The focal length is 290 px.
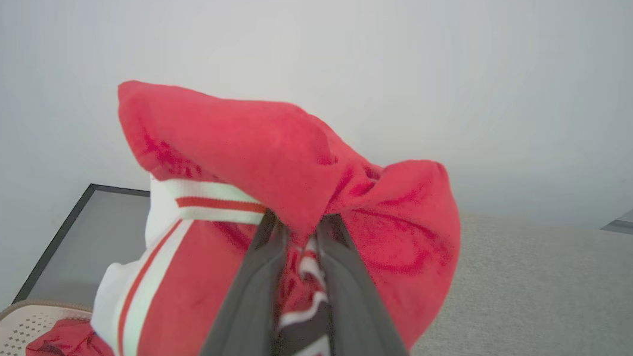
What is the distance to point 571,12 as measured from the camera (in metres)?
0.362

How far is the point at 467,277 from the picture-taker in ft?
1.244

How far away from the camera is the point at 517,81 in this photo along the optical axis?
1.466 feet

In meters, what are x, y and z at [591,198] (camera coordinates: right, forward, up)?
(0.605, 0.635, -0.046)

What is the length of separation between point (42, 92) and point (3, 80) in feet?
0.240

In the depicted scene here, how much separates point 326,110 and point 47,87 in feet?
1.774

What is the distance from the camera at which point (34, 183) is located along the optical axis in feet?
2.229

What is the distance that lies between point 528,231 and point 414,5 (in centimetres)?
37.0

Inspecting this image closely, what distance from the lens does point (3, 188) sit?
61.3cm

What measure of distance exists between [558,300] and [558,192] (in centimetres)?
36.1

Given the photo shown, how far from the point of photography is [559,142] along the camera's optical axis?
1.722 feet

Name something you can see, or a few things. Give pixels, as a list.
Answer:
- small plain red cloth (62, 351)
- garment (282, 176)

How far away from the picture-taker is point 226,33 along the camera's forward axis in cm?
43.4

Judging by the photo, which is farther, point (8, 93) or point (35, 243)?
point (35, 243)

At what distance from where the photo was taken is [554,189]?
62.2 cm

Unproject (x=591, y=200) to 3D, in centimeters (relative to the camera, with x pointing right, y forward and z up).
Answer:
(60.8, 63.8, -4.9)

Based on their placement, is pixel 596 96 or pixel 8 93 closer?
pixel 596 96

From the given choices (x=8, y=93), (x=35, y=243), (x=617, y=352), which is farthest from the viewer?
(x=35, y=243)
